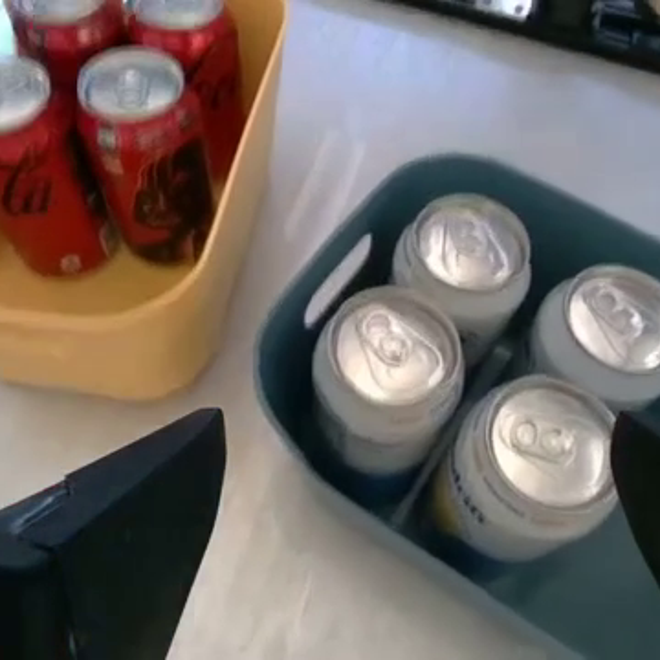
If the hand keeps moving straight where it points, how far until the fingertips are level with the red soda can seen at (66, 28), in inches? 11.0 in forward.
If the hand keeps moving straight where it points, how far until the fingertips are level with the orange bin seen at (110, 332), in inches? 5.5 in forward.
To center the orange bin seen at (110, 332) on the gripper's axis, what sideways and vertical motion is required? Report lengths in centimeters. Move 11.0 cm to the left and 2.9 cm down.
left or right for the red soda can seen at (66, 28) Left, judging by the image.
